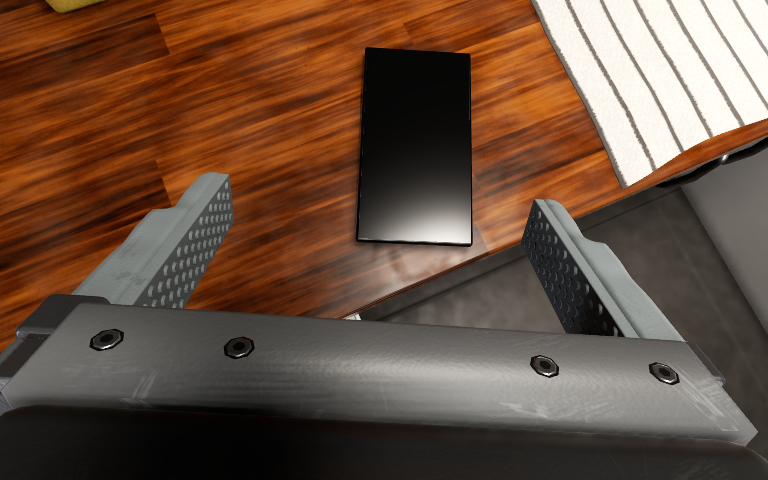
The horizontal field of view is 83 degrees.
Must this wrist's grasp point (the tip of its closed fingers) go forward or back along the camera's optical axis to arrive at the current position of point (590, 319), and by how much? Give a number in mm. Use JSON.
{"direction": "back", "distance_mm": 49}

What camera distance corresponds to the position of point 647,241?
1291 millimetres

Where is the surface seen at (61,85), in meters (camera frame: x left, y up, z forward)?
(0.255, 0.122, 0.343)

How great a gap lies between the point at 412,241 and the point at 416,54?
156mm

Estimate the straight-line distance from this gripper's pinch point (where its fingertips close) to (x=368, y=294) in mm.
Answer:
165

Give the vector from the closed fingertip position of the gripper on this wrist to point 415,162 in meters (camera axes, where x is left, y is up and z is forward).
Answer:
(-0.025, 0.048, 0.169)

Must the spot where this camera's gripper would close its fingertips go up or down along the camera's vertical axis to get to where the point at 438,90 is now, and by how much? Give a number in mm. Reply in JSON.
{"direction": "up", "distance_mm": 108}

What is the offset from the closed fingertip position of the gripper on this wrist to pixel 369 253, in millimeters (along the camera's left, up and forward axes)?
(10, -22, 163)

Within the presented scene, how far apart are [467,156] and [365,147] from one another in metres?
0.079

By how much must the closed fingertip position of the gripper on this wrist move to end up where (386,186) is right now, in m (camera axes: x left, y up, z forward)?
(-0.003, 0.029, 0.163)

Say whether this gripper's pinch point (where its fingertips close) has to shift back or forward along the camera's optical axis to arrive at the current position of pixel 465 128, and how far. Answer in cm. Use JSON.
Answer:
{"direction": "forward", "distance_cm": 17.7}

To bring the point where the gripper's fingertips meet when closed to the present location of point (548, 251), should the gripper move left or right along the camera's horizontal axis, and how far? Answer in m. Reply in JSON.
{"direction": "right", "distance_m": 0.055}

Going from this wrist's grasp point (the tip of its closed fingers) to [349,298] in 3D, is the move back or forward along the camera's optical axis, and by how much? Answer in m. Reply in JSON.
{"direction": "forward", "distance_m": 0.155}

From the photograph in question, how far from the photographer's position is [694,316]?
124.9 centimetres

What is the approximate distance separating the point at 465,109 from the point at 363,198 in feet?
0.361

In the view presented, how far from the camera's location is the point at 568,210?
1.121ft

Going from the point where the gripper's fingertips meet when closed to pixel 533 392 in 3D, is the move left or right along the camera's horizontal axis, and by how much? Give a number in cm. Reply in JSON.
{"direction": "right", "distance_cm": 2.4}

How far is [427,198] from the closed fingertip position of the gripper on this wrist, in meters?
0.168

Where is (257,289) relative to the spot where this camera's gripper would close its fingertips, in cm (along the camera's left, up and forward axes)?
(9.2, -4.8, 15.3)

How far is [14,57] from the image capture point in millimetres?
346
